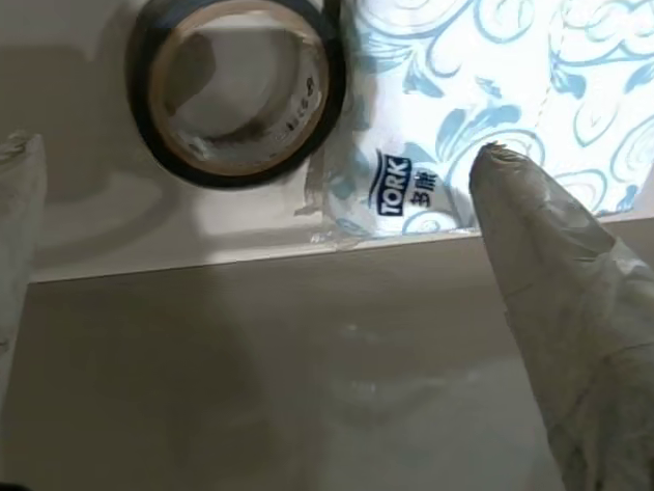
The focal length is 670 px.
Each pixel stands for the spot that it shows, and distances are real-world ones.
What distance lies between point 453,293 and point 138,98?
0.428 feet

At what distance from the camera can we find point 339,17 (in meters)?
0.19

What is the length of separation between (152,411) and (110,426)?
1.4 cm

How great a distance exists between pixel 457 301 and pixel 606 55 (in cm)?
9.6

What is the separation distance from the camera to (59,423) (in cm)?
19.9

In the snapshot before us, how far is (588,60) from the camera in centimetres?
18.2

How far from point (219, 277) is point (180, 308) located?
18 millimetres

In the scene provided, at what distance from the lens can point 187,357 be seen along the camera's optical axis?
8.59 inches

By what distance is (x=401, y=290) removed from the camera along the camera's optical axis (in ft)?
0.81

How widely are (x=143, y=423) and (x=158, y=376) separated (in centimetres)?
1.6

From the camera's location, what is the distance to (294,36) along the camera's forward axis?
0.613 ft

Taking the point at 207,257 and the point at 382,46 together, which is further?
the point at 207,257

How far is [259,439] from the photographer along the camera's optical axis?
0.21 meters

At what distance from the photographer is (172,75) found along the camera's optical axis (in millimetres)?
188

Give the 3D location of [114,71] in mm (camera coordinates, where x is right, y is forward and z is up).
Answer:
(-62, 187, 51)

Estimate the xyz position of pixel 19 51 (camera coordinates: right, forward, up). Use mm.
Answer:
(-87, 177, 55)

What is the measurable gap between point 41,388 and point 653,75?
19.8 cm

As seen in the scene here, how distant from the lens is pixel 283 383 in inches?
8.59

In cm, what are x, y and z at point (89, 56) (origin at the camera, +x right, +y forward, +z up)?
(-6.8, 18.3, 5.4)

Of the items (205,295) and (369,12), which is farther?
(205,295)

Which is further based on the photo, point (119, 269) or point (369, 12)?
point (119, 269)
